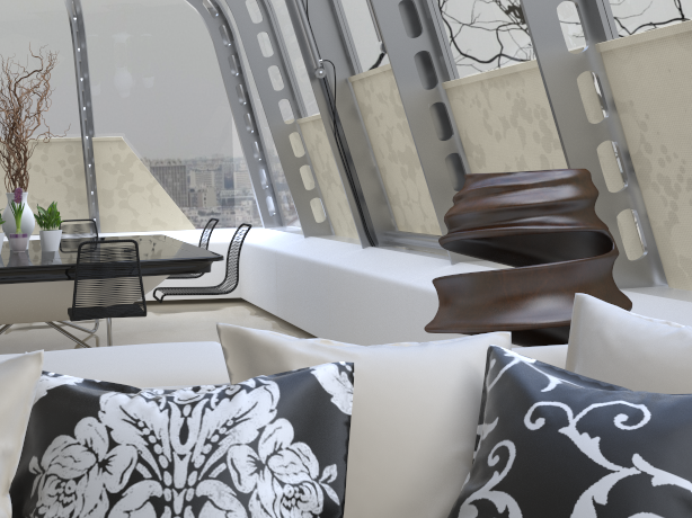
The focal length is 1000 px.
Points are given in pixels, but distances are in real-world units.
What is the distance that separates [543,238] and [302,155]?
5110 mm

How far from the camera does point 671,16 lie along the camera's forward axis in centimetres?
368

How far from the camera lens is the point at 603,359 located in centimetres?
191

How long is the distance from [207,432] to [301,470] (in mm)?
161

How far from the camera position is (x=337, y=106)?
6888mm

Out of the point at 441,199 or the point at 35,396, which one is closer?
the point at 35,396

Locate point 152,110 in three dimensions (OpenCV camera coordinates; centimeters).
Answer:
(-197, -151, 1002)

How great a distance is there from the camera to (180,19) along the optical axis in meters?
9.69

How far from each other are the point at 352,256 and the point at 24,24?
4.73 meters

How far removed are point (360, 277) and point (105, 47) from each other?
474 centimetres

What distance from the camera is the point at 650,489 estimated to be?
1445mm

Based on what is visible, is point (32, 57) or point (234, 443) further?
point (32, 57)

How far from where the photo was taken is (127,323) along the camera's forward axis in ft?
28.7

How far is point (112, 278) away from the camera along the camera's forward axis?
18.8 ft

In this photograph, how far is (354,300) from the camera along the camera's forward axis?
21.4ft

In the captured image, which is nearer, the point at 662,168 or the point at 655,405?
the point at 655,405

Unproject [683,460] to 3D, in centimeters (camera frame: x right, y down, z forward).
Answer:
(48, 28, 146)

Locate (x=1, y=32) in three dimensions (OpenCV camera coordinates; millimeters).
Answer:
(-3404, -2244, 9609)

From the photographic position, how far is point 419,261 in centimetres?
604

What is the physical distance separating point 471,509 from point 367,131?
5.48 metres

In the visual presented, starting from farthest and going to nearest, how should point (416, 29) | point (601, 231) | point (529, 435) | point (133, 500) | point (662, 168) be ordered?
point (416, 29), point (662, 168), point (601, 231), point (529, 435), point (133, 500)

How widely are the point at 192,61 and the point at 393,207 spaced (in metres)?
3.81

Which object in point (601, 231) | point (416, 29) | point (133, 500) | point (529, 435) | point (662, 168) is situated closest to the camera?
point (133, 500)
